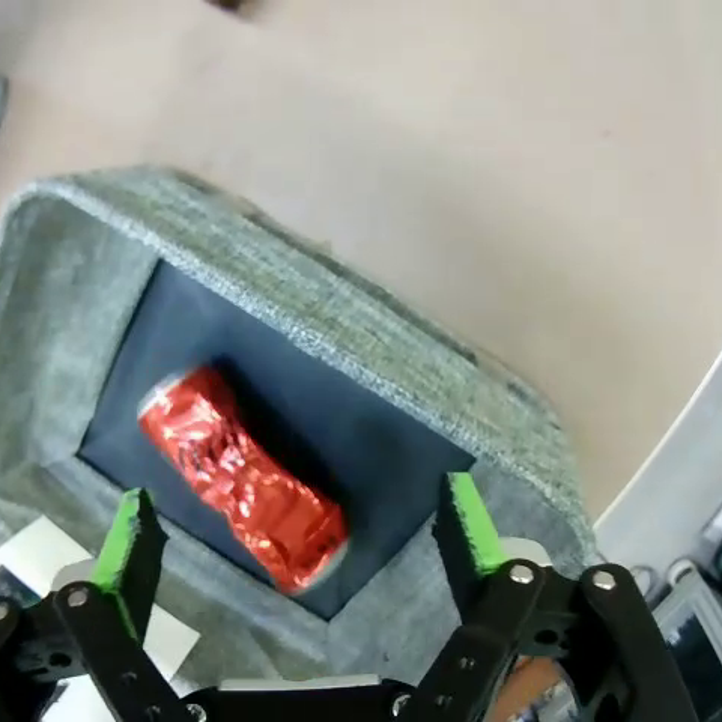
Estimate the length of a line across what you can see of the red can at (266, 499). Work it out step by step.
True size ≈ 13.9 cm
Edge pixels: (164, 382), (330, 571)
Apparent size = √((330 − 164)² + (571 − 382)²) = 252 px
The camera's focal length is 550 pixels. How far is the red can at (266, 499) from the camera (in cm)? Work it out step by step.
Distance = focal length × true size ÷ apparent size = 550 × 13.9 ÷ 252 = 30.3 cm
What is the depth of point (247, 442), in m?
0.278
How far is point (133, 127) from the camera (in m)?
0.275
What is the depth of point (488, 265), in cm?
25.2
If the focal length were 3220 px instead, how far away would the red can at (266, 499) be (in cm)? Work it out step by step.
Distance = focal length × true size ÷ apparent size = 3220 × 13.9 ÷ 252 = 177.6 cm
